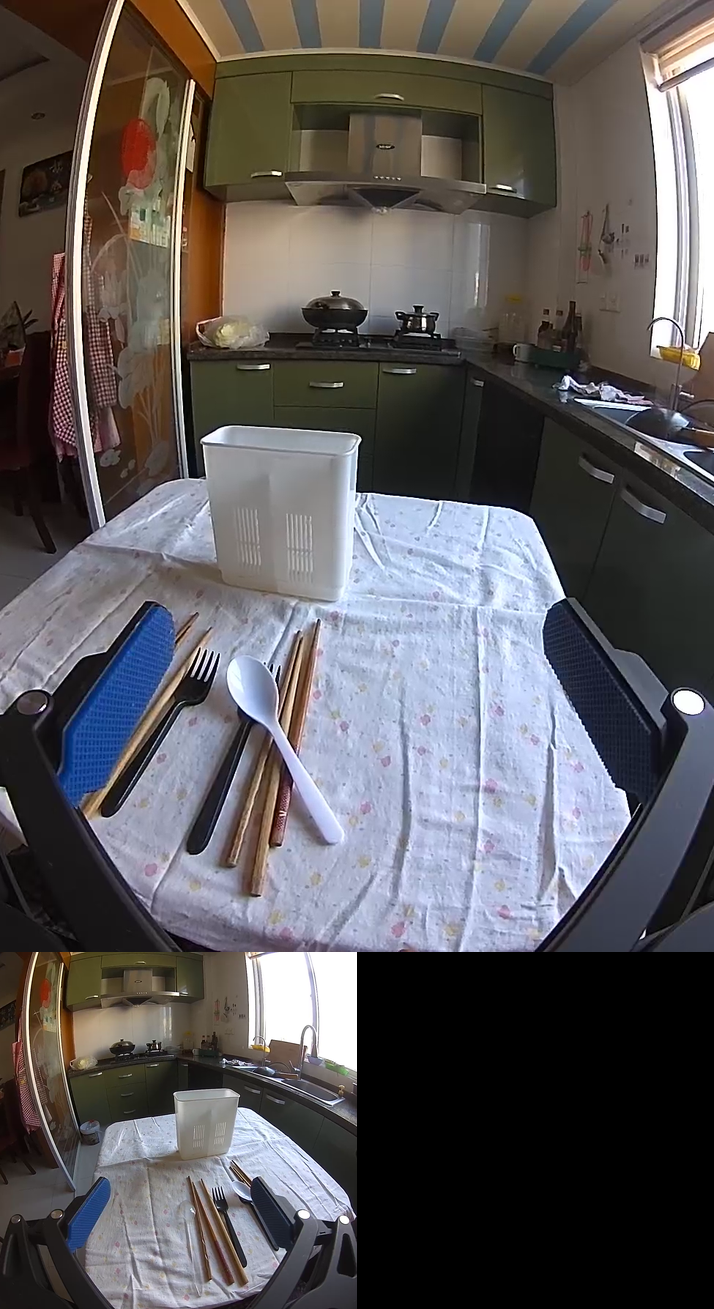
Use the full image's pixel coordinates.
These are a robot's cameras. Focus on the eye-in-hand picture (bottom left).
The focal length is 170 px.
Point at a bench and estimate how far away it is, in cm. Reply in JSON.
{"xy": [132, 1227], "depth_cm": 25.6}
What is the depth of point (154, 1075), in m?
1.880
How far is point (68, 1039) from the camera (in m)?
1.513
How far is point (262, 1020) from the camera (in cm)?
131.7
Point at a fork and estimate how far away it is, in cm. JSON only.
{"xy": [227, 1220], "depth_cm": 26.2}
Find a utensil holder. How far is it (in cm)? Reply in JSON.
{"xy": [206, 1124], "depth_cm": 37.1}
